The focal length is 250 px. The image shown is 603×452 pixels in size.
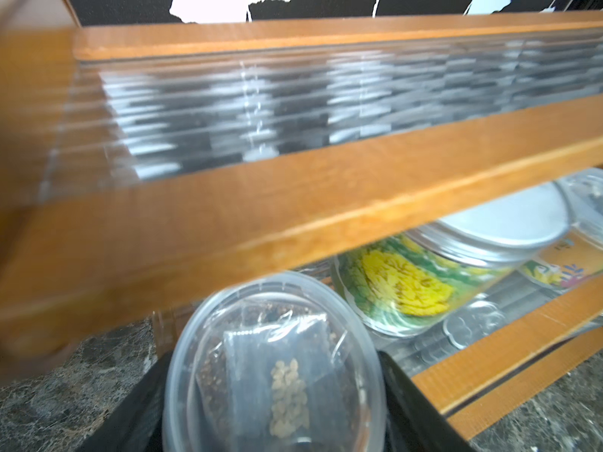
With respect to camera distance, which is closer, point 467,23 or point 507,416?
point 467,23

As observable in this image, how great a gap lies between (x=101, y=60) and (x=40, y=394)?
337 millimetres

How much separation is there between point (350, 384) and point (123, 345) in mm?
307

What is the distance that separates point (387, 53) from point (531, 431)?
1.270 ft

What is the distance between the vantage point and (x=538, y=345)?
18.0 cm

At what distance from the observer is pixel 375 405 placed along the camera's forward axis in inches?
2.96

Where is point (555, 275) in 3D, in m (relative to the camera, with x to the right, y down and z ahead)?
(0.186, 0.034, 0.206)

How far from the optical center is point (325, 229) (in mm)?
39

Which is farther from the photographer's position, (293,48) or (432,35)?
(432,35)

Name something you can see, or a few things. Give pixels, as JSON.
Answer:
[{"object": "clear lidded cup", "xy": [268, 351]}]

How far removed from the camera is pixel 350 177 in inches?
1.79

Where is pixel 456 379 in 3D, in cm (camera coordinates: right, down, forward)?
(8.9, 8.4, 15.9)

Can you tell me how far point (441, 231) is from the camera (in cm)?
10.5

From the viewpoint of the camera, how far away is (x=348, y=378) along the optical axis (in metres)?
0.083

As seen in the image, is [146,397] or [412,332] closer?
[146,397]

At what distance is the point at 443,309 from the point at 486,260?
0.045 m

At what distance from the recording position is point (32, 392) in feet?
0.785

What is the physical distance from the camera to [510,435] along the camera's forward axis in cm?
28.9
